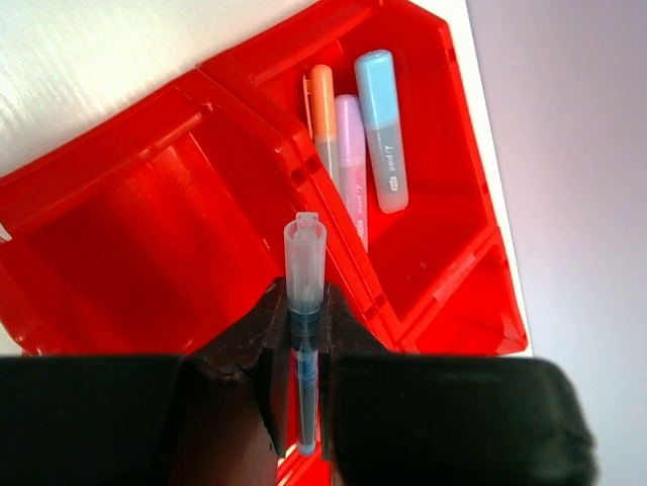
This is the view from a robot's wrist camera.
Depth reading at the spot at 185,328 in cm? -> 23.4 cm
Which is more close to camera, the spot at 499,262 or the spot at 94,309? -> the spot at 94,309
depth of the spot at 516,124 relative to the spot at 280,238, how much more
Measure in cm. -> 14.2 cm
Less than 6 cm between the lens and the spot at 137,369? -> yes
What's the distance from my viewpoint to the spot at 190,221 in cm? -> 22.6 cm
